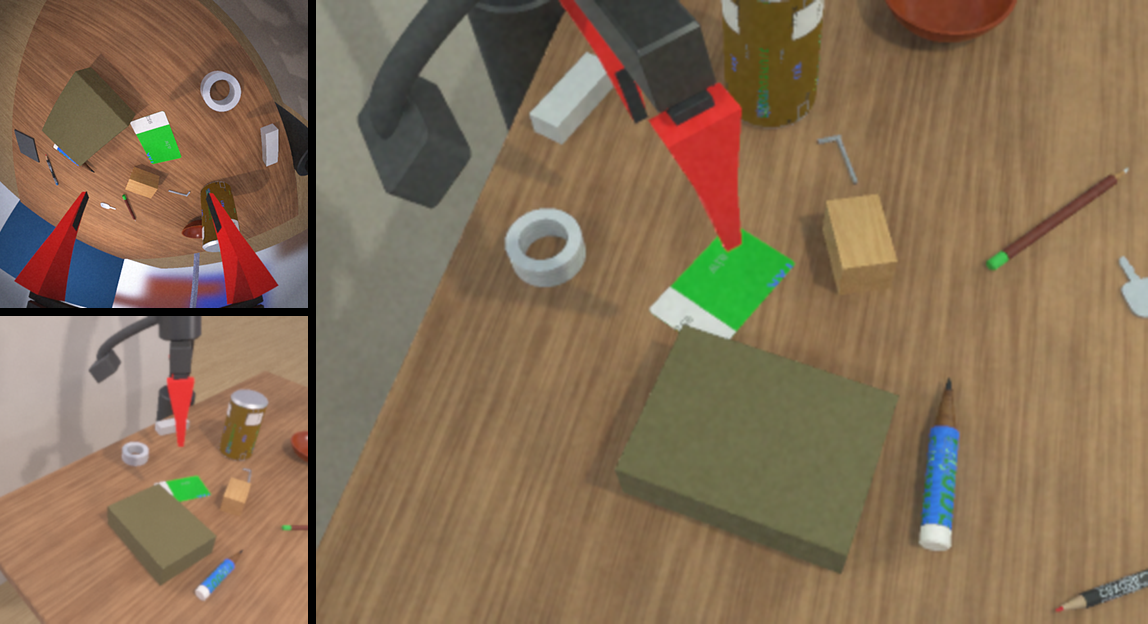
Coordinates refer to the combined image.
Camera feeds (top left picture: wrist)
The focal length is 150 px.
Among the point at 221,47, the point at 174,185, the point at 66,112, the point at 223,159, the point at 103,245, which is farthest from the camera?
the point at 103,245

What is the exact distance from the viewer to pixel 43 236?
0.646 m

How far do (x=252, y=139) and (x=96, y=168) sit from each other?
298 millimetres

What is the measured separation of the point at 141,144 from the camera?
236mm

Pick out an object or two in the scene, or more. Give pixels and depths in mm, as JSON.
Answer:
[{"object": "block", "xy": [143, 182], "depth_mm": 250}, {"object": "can", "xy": [208, 224], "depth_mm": 208}, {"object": "box", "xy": [86, 116], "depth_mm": 172}, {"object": "card", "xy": [156, 137], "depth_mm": 223}, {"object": "pen", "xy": [129, 206], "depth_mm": 352}, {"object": "hex key", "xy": [179, 193], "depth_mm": 297}]

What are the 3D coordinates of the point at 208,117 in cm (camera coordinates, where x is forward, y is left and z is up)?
(19.1, -7.5, 5.1)

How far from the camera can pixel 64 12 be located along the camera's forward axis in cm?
10.8

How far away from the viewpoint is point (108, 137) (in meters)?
0.187

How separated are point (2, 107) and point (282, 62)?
7.842ft

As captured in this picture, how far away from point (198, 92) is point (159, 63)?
6.1 centimetres

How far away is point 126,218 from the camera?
1.353ft

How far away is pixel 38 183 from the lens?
1.299 feet

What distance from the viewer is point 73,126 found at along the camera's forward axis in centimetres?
18.3

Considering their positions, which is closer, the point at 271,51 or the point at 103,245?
the point at 271,51

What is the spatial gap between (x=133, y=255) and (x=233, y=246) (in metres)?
0.925

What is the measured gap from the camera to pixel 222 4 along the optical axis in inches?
15.54

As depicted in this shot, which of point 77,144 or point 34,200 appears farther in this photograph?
point 34,200

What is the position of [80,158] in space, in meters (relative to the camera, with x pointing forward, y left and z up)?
(0.221, 0.120, -0.007)
